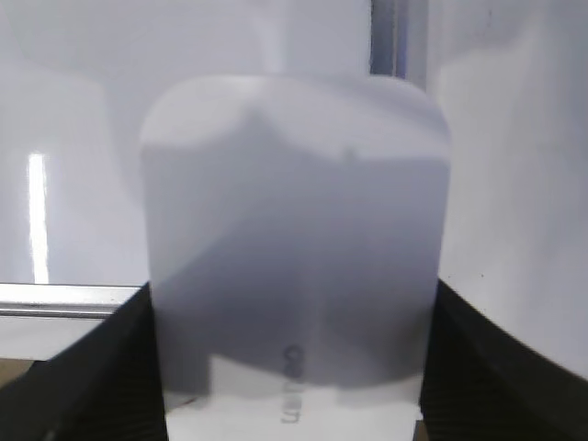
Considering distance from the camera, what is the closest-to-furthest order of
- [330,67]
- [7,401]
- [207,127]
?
[7,401] → [207,127] → [330,67]

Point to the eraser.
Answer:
(295, 239)

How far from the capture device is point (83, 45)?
24.6 cm

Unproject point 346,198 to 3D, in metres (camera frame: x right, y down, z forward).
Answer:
(0.010, -0.001, 0.093)

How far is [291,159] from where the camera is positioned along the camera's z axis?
0.299 ft

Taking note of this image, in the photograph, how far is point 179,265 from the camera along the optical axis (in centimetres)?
9.6

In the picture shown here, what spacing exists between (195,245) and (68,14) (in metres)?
0.212

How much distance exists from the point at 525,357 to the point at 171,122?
77 millimetres

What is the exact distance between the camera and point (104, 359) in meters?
0.077

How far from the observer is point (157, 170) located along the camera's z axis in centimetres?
9.1

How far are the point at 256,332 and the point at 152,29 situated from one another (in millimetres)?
199

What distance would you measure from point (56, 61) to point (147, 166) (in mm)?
199

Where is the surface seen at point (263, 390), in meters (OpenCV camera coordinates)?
(-0.008, 0.042, 0.103)

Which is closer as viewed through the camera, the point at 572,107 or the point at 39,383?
the point at 39,383

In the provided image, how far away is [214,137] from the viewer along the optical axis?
0.295 feet

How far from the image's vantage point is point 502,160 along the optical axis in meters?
0.242

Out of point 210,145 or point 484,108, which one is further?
point 484,108

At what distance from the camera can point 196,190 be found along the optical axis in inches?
3.63
